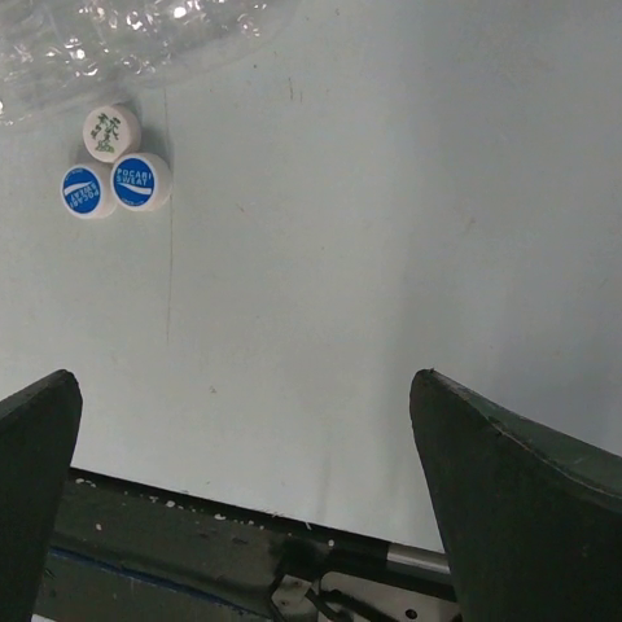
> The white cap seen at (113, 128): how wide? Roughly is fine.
3 centimetres
